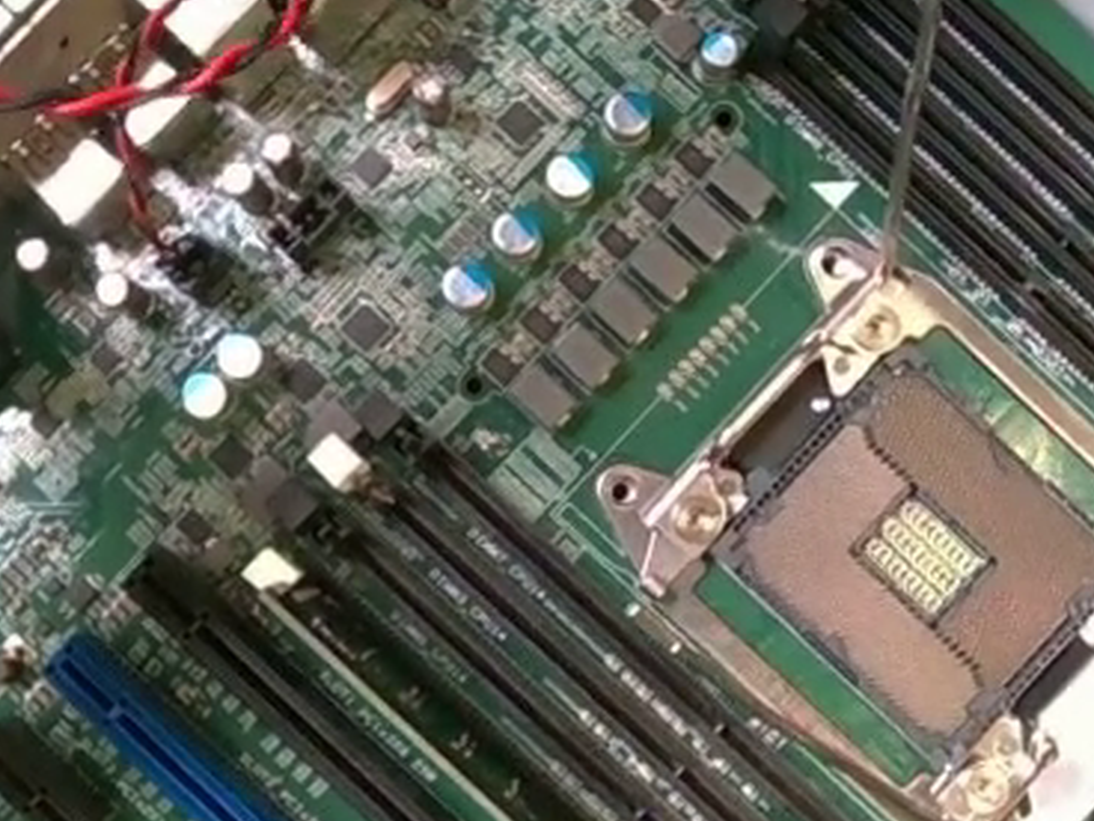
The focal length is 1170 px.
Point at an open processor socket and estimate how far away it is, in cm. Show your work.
Pixel: (931, 542)
Endpoints: (779, 720), (1073, 405)
Apparent size = √((1073 - 779)² + (720 - 405)²) = 431 px
Physical size ≈ 7.8 cm
Depth = focal length × physical size / apparent size = 1170 × 7.8 / 431 = 21.2 cm
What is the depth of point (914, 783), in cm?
20.8
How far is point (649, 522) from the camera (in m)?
0.206
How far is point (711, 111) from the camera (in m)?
0.213
